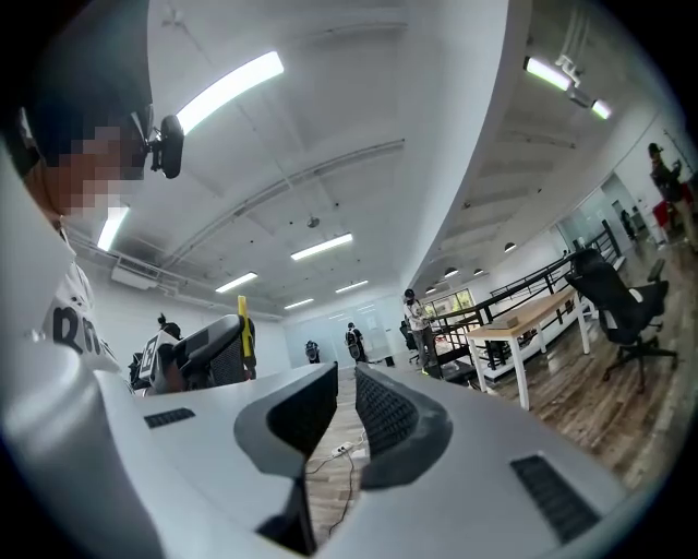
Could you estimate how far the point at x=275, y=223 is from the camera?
3.21 m
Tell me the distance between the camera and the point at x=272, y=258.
4.41 m
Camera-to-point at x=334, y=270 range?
6.32 m
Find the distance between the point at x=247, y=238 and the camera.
3.32 m
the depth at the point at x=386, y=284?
6.59 m
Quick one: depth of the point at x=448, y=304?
7.59 m
